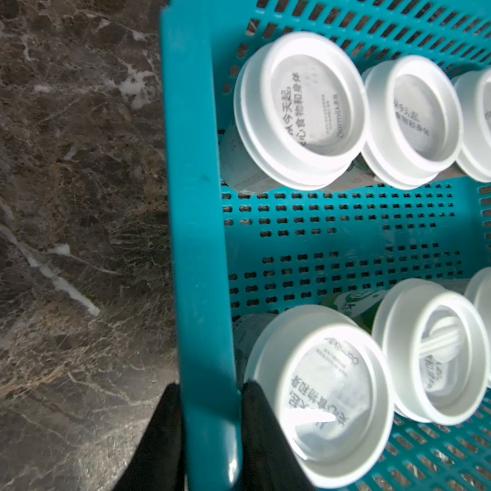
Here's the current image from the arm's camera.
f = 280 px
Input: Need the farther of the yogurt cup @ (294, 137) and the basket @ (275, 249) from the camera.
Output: The basket
